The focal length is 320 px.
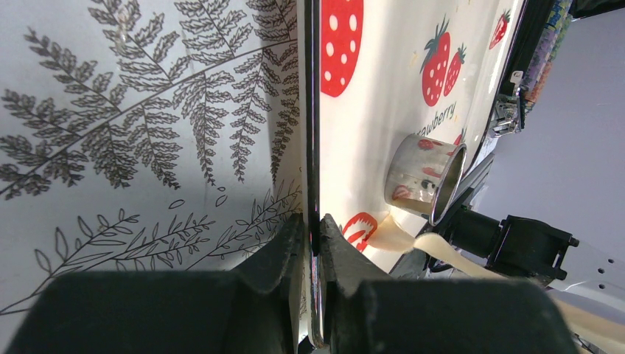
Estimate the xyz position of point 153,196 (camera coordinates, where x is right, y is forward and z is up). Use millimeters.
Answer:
(-45, 89, -5)

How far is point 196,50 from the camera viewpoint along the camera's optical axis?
0.275 ft

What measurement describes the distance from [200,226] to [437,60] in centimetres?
19.0

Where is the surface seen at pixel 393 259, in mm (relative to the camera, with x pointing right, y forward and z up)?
(76, 303, -75)

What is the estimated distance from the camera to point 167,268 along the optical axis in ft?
0.33

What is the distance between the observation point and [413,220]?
1.004ft

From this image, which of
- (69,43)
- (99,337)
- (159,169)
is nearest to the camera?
(99,337)

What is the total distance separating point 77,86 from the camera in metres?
0.07

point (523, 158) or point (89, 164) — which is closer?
point (89, 164)

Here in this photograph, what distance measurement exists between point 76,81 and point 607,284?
1.695 ft

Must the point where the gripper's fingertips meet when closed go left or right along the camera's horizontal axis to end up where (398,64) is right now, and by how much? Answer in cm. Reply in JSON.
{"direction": "right", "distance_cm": 4.8}

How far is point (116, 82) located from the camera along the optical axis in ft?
0.23

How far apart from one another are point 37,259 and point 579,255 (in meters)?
0.51

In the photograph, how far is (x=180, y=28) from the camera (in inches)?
3.09

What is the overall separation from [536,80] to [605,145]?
0.34 metres

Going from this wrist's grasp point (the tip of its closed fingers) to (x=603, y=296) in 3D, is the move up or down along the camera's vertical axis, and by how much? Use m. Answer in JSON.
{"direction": "down", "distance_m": 0.117}

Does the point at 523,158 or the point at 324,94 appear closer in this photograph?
the point at 324,94

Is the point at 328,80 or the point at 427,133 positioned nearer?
the point at 328,80

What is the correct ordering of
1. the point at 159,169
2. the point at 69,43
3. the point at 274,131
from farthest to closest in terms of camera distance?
the point at 274,131 > the point at 159,169 > the point at 69,43

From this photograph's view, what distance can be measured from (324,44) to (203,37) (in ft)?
0.16

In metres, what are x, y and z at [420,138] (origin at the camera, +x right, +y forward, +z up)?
(0.074, 0.221, 0.029)

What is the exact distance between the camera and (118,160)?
0.08 meters

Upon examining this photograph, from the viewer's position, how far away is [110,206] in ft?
0.26

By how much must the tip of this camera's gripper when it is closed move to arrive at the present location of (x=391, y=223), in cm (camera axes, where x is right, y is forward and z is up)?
(6.1, 8.9, -1.4)

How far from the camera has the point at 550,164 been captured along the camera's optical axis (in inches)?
25.80

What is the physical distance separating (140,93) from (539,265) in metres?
0.48

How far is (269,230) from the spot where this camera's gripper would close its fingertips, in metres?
0.02
